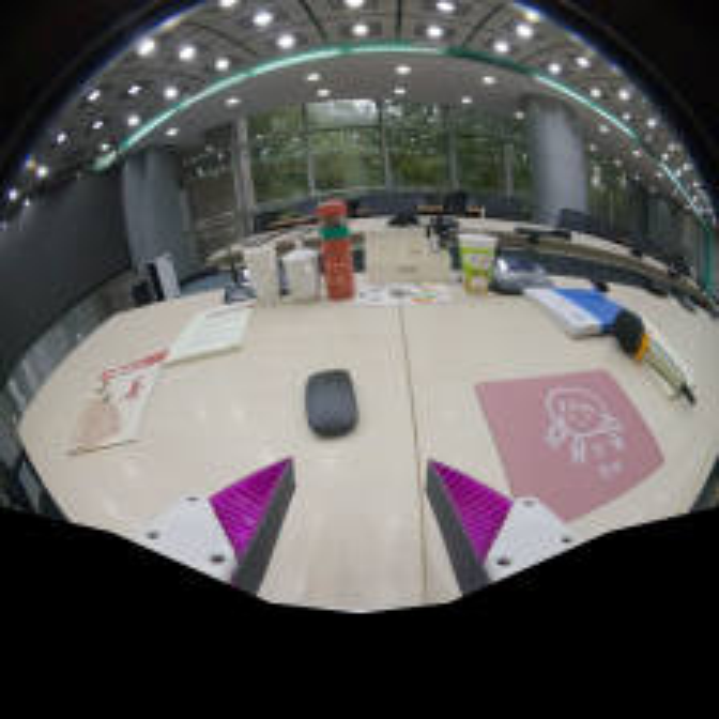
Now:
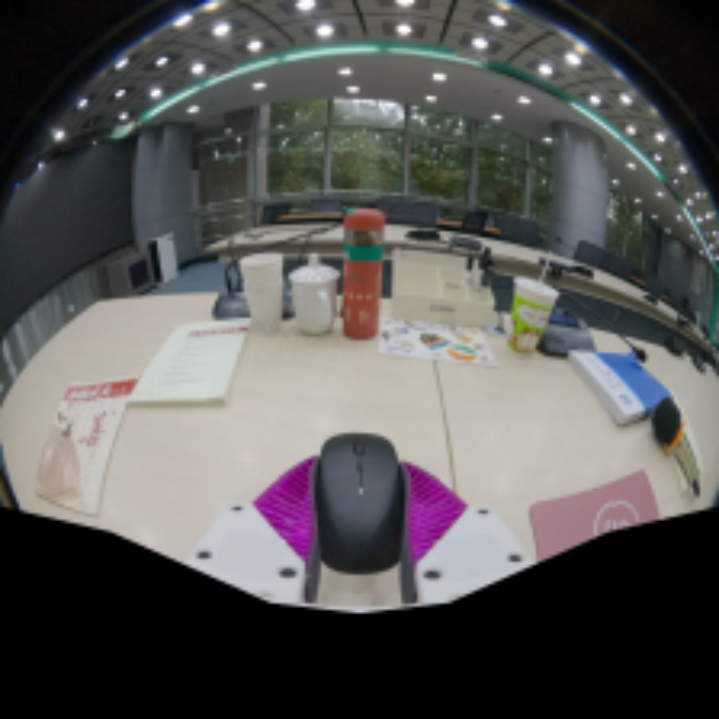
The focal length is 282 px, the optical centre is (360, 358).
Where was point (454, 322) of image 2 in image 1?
[419, 279]
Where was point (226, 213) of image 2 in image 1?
[218, 227]
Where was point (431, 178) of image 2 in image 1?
[415, 168]
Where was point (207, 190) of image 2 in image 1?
[196, 208]
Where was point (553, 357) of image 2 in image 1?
[508, 295]
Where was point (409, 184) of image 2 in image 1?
[392, 176]
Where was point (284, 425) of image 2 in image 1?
[284, 353]
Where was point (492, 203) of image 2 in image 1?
[476, 185]
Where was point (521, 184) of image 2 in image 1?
[501, 162]
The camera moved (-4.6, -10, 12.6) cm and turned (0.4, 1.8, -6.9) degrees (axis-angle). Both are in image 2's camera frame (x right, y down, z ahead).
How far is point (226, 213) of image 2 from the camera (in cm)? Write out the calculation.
Same point in image 1: (218, 227)
Lens distortion: too large to triangulate
Depth by eye ~ 441.1 cm
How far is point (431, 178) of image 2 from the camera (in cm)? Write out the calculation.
Same point in image 1: (415, 168)
Lens distortion: too large to triangulate
Depth by eye ~ 427.1 cm
